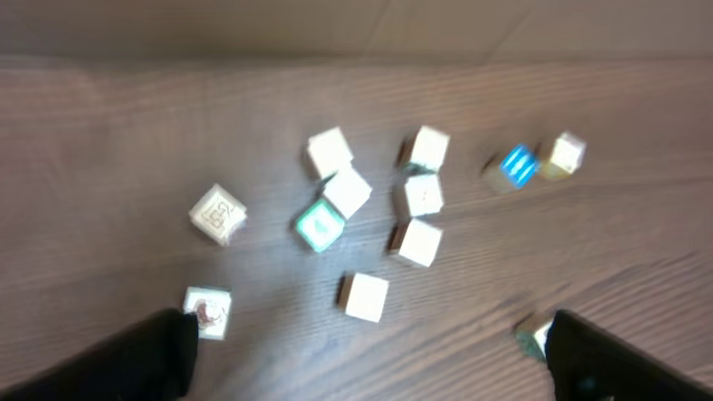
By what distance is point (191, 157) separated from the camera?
12.02 inches

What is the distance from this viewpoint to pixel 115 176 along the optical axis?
0.941 feet

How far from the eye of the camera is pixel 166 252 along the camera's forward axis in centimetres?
28.7

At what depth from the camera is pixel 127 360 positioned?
6.8 centimetres

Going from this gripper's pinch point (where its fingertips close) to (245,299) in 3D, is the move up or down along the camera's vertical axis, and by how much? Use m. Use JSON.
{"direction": "down", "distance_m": 0.046}

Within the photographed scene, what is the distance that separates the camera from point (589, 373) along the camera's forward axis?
0.073 metres

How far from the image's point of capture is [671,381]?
60 mm

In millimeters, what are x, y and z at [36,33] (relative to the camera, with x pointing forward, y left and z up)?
(267, 240, 125)

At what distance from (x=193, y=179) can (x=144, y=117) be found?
0.218ft

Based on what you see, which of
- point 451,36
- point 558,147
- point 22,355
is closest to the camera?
point 22,355

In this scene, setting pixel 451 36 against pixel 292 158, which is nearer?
pixel 292 158

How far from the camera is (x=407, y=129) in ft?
1.199

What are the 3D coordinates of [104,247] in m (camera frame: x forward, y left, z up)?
(0.276, 0.195, -0.036)

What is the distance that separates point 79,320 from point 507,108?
442mm

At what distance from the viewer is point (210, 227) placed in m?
0.270

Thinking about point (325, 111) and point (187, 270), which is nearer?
point (187, 270)

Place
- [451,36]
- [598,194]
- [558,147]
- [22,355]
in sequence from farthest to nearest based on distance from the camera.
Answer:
1. [598,194]
2. [558,147]
3. [451,36]
4. [22,355]

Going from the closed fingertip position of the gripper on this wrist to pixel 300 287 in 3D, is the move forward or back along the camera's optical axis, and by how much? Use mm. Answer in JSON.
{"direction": "forward", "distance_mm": 215}

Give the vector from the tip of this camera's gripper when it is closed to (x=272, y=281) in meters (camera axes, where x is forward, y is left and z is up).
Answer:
(0.209, 0.071, -0.033)

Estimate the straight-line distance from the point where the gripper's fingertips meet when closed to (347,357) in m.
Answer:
0.237

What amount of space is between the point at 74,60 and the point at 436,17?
307 mm

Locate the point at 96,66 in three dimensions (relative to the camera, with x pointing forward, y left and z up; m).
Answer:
(0.299, 0.218, 0.113)

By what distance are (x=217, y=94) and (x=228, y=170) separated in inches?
2.81

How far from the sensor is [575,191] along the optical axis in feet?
1.342

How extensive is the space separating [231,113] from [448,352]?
0.295 meters

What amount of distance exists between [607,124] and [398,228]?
0.315 meters

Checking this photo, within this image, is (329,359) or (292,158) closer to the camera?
(329,359)
